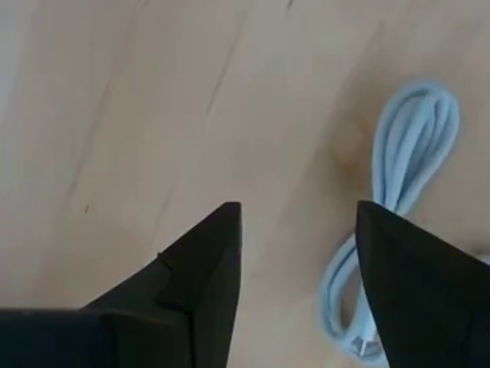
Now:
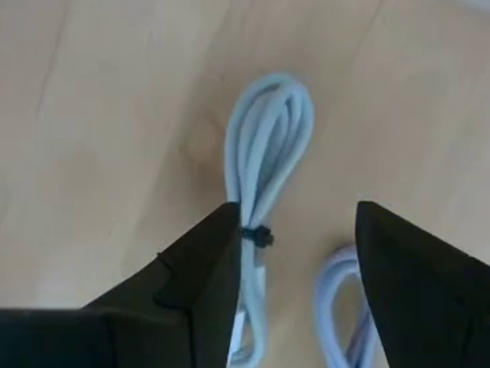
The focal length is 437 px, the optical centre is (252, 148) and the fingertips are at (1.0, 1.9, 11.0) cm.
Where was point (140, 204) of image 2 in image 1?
[287, 194]
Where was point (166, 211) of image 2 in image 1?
[310, 203]
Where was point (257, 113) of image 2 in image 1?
[407, 114]
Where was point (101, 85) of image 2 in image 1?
[263, 91]
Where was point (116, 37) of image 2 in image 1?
[279, 49]
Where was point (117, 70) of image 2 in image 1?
[278, 78]
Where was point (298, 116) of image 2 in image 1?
[444, 118]
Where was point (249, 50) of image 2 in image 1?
[397, 63]
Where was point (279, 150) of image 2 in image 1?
[425, 148]
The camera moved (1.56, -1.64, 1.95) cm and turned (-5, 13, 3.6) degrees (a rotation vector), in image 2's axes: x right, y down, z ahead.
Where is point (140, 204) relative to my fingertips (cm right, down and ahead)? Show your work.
Match in image 1: (287, 194)
Lens distortion: small
Without the rotation = (287, 194) rotated by (5, -13, -3.6) degrees = (189, 157)
Parallax in x = 189 - 140 = 49 px
Pixels from centre = 189 - 252 = -63 px
Depth = (focal length × move right - pixels from centre × move ahead) / parallax = (437 × 1.56 - (-63) × 1.95) / 49 = (681.72 - (-122.85)) / 49 = 804.57 / 49 = 16.4 cm
Right of the camera = (x - centre x) × depth / focal length = (140 - 252) × 16.4 / 437 = -4.2 cm
Down from the camera = (y - centre y) × depth / focal length = (204 - 148) × 16.4 / 437 = 2.1 cm
From the fingertips = (right, down, depth) - fingertips = (-4.2, 2.1, 16.4) - (1.0, 1.9, 11.0) = (-5.2, 0.2, 5.4) cm
If I closed now, would that point be between the fingertips? no
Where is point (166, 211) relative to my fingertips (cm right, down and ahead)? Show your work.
Match in image 1: (310, 203)
Lens distortion: small
Without the rotation = (310, 203) rotated by (5, -13, -3.6) degrees = (212, 164)
Parallax in y = 164 - 211 = -47 px
Pixels from centre = 164 - 148 = 16 px
Depth = (focal length × move down - pixels from centre × move ahead) / parallax = (437 × (-1.64) - 16 × 1.95) / (-47) = (-716.68 - 31.2) / (-47) = -747.88 / (-47) = 15.9 cm
Right of the camera = (x - centre x) × depth / focal length = (166 - 252) × 15.9 / 437 = -3.1 cm
Down from the camera = (y - centre y) × depth / focal length = (211 - 148) × 15.9 / 437 = 2.3 cm
From the fingertips = (right, down, depth) - fingertips = (-3.1, 2.3, 15.9) - (1.0, 1.9, 11.0) = (-4.1, 0.4, 4.9) cm
If I closed now, would that point be between the fingertips? no
